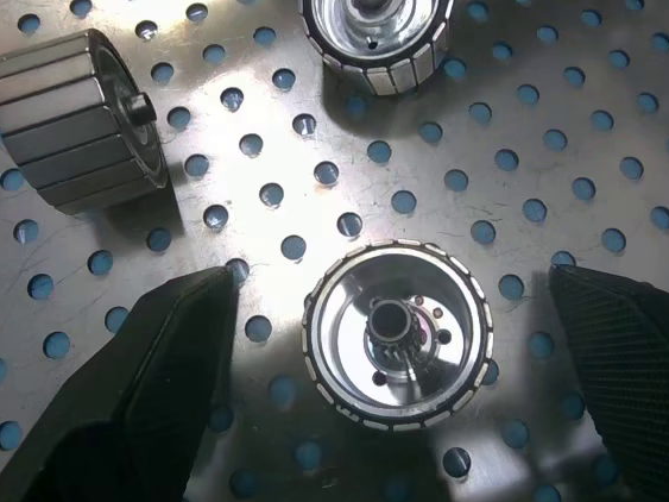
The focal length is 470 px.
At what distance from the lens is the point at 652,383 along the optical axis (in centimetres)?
6.8

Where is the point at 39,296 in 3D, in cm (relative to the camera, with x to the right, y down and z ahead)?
(-6.9, 1.1, 10.8)

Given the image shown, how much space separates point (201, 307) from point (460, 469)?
0.208 ft

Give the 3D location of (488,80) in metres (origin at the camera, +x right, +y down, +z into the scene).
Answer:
(0.040, -0.045, 0.118)

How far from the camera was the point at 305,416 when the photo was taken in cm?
10.0

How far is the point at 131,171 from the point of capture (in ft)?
0.315

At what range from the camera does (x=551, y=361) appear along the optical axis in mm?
102

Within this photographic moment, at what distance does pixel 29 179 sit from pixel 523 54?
12.0cm

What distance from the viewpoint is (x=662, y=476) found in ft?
0.217

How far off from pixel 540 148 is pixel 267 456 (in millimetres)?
96

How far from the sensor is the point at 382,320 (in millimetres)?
89

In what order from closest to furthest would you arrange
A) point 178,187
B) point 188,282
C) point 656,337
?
point 656,337
point 188,282
point 178,187

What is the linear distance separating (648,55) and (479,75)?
0.155 feet

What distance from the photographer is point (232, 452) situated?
98 mm

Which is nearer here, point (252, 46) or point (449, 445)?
point (449, 445)

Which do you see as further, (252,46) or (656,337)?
(252,46)

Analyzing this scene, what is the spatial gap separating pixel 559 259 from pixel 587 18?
0.070 m

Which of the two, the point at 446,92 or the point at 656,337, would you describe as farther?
the point at 446,92

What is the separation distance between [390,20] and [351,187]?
39 millimetres

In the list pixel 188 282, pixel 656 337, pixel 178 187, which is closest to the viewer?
pixel 656 337

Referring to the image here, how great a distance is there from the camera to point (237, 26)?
12.4 centimetres

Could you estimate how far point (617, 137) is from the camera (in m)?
0.114

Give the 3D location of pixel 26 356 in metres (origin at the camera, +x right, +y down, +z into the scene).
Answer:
(-0.069, 0.024, 0.103)
